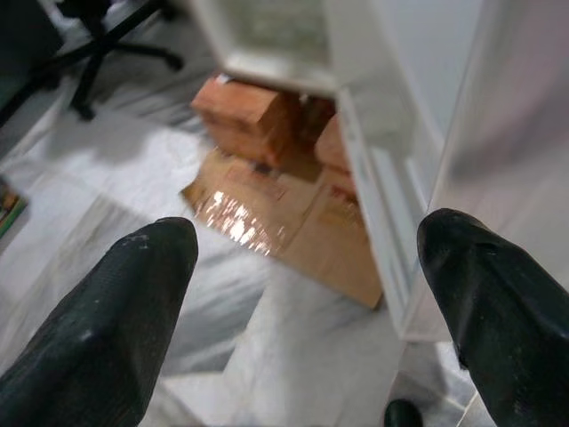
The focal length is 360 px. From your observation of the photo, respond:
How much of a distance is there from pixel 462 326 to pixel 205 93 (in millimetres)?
905

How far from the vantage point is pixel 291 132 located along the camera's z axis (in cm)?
95.1

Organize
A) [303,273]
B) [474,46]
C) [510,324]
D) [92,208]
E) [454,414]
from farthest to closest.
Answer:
1. [92,208]
2. [303,273]
3. [454,414]
4. [474,46]
5. [510,324]

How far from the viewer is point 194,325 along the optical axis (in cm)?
84.0

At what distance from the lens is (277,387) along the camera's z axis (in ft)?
2.430

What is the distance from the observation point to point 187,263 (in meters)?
0.092

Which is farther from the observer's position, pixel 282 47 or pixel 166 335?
pixel 282 47

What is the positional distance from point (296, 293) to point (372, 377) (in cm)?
23.3

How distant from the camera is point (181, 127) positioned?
1137 mm

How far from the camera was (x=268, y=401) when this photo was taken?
2.404 feet

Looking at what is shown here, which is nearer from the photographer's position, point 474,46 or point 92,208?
point 474,46

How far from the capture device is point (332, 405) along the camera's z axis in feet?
2.296

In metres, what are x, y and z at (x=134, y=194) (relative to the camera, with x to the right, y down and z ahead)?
(-0.444, -0.053, 1.059)

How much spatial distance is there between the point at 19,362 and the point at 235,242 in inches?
33.84

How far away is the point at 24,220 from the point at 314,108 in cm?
94.9

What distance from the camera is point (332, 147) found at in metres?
0.760

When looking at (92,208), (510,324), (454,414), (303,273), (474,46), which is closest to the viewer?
(510,324)

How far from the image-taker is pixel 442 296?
0.089 m

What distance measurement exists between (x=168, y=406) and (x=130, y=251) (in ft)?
2.760

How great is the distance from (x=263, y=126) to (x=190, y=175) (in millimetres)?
307

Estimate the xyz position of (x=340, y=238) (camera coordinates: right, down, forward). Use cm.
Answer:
(12.6, 6.2, 84.8)

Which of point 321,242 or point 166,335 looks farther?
point 321,242

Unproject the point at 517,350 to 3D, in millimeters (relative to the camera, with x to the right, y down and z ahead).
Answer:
(40, 24, 62)
